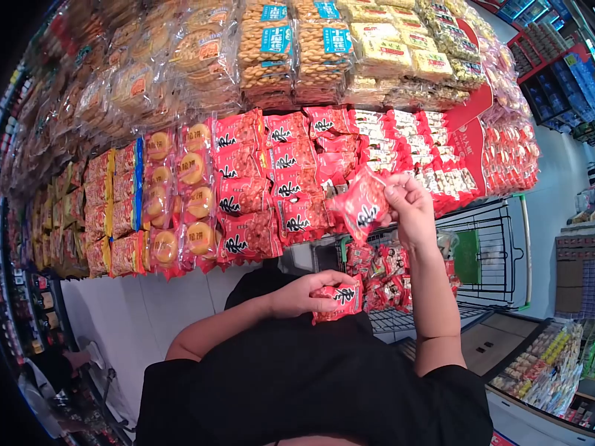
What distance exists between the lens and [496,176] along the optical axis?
47.2cm

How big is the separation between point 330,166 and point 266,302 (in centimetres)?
29.5

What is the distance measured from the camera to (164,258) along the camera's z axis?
0.336m

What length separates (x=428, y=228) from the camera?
0.953ft

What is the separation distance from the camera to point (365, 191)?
316 millimetres

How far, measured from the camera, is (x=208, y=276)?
54.33 inches

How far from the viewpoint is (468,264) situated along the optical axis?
85.0 centimetres

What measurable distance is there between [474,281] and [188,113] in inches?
49.06

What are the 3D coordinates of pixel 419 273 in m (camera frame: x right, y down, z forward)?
(0.197, 0.085, 0.329)

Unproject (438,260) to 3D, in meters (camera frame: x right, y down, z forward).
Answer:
(0.213, 0.059, 0.296)

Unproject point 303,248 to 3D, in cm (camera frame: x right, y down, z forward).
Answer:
(3.9, 16.6, 147.5)

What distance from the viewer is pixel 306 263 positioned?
57.33 inches

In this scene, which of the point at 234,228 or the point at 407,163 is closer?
the point at 234,228

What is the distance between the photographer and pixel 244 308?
353 millimetres

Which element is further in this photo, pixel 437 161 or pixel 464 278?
pixel 464 278

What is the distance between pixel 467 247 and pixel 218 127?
3.618ft

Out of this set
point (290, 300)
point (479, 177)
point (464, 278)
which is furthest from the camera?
point (464, 278)

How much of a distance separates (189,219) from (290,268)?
1.097 metres

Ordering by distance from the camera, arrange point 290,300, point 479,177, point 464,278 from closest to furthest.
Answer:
point 290,300 → point 479,177 → point 464,278

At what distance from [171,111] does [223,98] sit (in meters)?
0.098

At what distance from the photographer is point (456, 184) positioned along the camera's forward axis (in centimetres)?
44.9

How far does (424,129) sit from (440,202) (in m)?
0.197
